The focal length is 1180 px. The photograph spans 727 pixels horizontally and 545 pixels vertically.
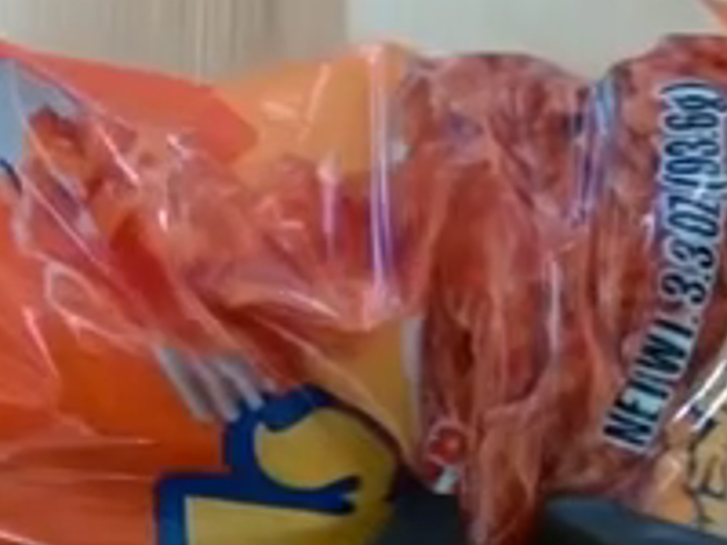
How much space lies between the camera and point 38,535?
0.105 meters

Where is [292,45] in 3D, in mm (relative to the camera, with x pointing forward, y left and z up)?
(119, 7, 22)

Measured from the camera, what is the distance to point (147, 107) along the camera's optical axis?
0.115 m

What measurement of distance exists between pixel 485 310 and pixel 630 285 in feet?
0.047

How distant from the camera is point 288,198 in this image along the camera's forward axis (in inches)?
4.39

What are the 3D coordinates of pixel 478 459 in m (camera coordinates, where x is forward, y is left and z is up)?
(0.108, -0.011, -0.017)

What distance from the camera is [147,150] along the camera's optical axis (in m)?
0.113

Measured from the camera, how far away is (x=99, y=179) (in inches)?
4.41

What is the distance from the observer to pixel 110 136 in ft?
0.372

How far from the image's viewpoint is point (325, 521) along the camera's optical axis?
10.9 cm

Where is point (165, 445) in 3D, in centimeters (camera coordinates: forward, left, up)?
(10.8, 1.8, -1.6)

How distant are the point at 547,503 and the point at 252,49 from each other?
0.175ft

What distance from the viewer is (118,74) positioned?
0.381ft

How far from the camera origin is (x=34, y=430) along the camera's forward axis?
10.6 centimetres
